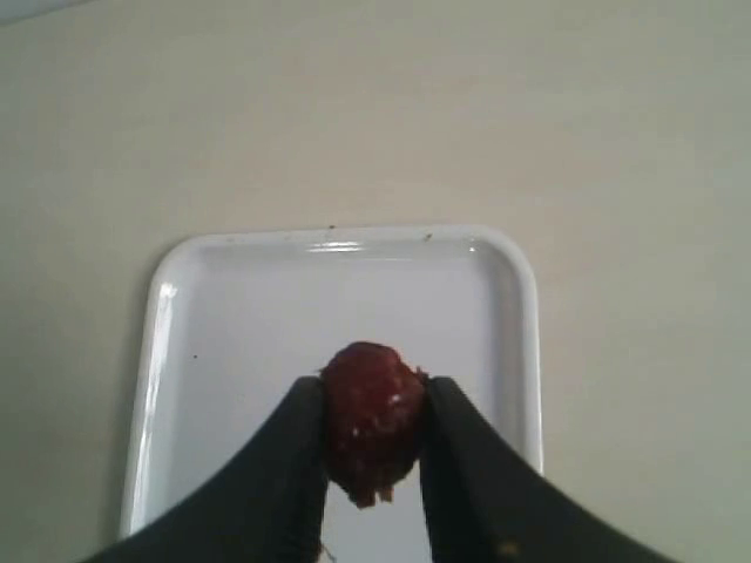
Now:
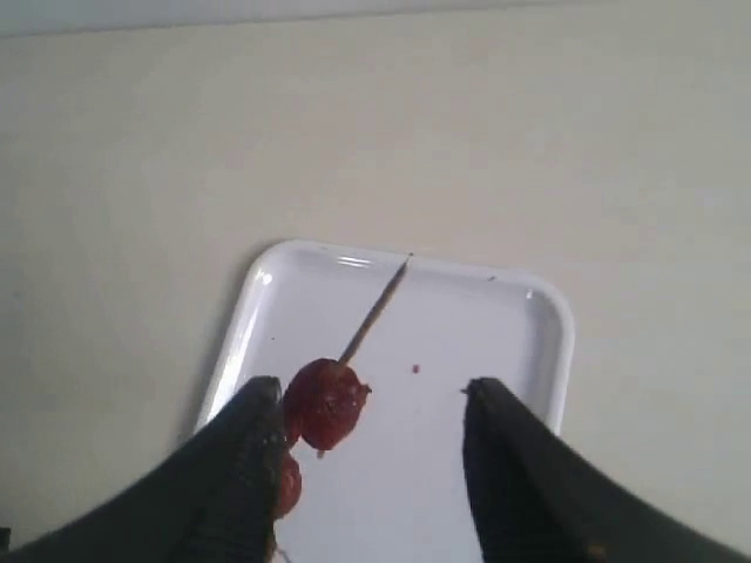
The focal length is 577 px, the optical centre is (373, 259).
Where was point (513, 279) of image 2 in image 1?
[453, 233]
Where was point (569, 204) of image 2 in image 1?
[503, 129]
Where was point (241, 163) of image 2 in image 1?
[121, 159]
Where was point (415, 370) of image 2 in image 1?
hidden
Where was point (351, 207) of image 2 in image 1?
[255, 184]
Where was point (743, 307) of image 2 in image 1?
[729, 211]
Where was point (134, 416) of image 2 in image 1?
[57, 479]
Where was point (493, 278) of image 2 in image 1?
[430, 236]
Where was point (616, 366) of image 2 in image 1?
[591, 312]
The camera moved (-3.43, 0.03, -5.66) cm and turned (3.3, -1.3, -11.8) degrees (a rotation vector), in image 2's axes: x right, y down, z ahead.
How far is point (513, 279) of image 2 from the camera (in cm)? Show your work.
In image 1: (453, 233)
Lens distortion: small
Without the rotation = (453, 233) rotated by (-3.3, 1.3, 11.8) degrees = (467, 284)
Parallax in x = 467 − 513 = -46 px
Pixels from centre = 467 − 373 = 94 px
Depth = (focal length × move right − pixels from centre × move ahead) / parallax = (577 × (-3.43) − 94 × (-5.66)) / (-46) = (-1979.11 − (-532.04)) / (-46) = -1447.07 / (-46) = 31.5 cm
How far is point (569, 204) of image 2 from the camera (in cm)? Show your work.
In image 1: (503, 129)
Lens distortion: small
Without the rotation = (503, 129) rotated by (-3.3, 1.3, 11.8) degrees = (536, 193)
Parallax in x = 536 − 569 = -33 px
Pixels from centre = 536 − 373 = 163 px
Depth = (focal length × move right − pixels from centre × move ahead) / parallax = (577 × (-3.43) − 163 × (-5.66)) / (-33) = (-1979.11 − (-922.58)) / (-33) = -1056.53 / (-33) = 32.0 cm
